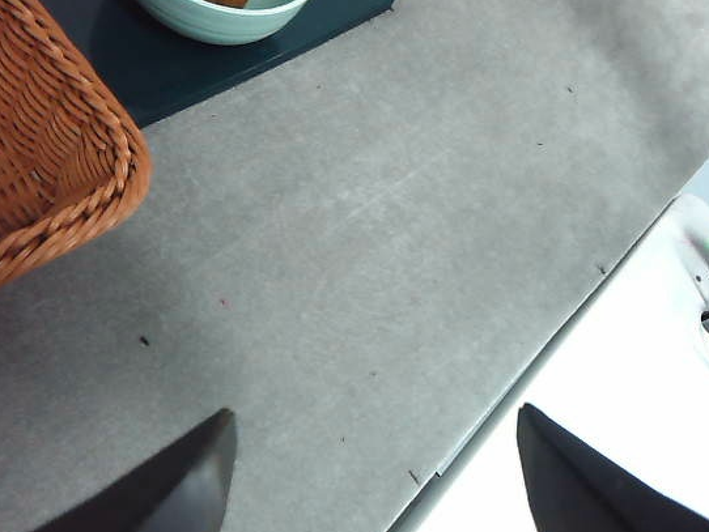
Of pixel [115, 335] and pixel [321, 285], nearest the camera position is pixel [115, 335].
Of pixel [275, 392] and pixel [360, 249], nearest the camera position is pixel [275, 392].
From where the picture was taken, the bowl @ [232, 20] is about 323 millimetres away.
